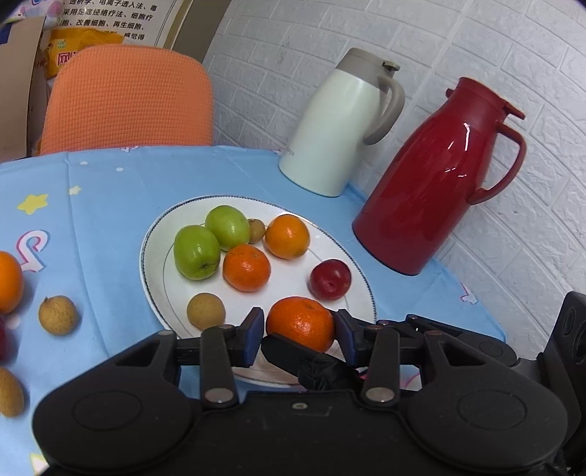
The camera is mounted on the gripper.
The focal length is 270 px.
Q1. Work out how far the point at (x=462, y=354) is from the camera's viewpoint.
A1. 78 millimetres.

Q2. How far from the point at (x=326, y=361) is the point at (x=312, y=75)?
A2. 602 millimetres.

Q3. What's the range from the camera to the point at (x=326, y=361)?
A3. 121 millimetres.

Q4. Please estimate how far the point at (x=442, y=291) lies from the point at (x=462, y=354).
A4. 362 millimetres.

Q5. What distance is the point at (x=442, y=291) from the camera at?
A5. 395 millimetres.

